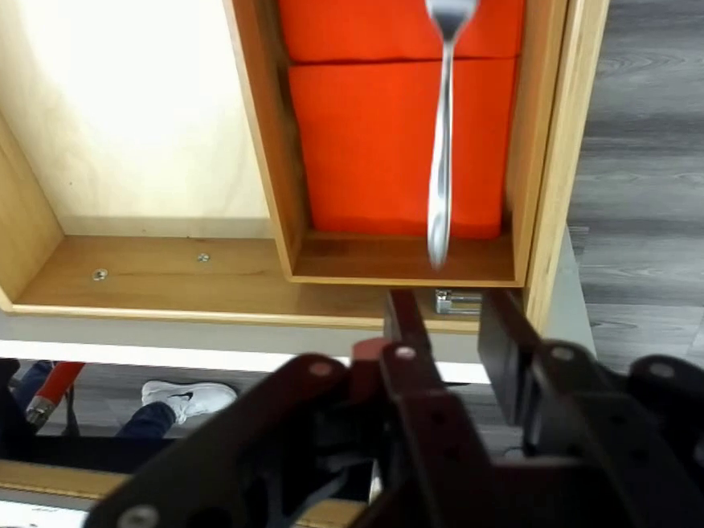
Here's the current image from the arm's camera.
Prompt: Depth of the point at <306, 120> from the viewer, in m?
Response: 0.364 m

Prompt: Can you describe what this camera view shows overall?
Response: A dark gripper reaches toward a light wooden drawer or tray with a smaller compartment lined in bright red-orange. A silver fork is over the red-orange lining, and the section to the left is mostly empty. Grey wood-look flooring is visible on the right, and someone's white shoe can be seen at the lower left.

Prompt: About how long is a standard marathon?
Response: A standard marathon is about 42.2 kilometres, or 26.2 miles, long.

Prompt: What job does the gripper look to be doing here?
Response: It seems to be picking up or putting down a piece of silverware in a compartment.

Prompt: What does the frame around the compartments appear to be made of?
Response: Light-coloured wood

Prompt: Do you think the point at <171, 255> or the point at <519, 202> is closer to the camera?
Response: the point at <519, 202>

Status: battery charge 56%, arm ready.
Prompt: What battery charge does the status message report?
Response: 56%

